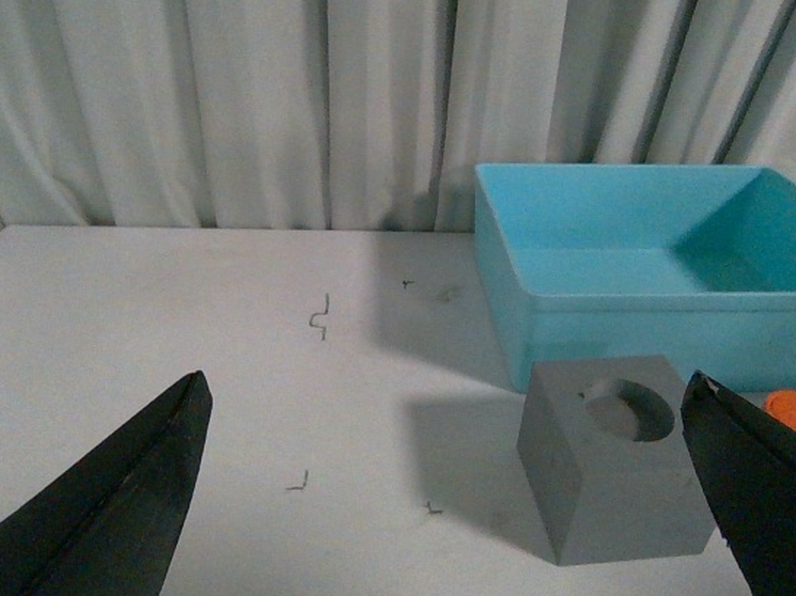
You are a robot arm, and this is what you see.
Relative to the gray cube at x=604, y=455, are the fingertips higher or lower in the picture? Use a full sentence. The fingertips are higher in the picture.
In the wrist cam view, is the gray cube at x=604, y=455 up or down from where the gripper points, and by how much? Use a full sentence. The TCP, moving up or down in the tool frame to center on the gray cube at x=604, y=455, needs to go 17.6 cm down.
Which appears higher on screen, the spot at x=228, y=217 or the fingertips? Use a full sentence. The spot at x=228, y=217 is higher in the image.
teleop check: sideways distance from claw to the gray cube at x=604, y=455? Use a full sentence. The left/right gap between the gripper fingers and the gray cube at x=604, y=455 measures 11.0 cm right.
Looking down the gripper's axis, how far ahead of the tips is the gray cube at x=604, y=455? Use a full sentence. Ignoring sideways offset, the gray cube at x=604, y=455 is ahead of the fingertips along the gripper's axis by 13.6 cm.
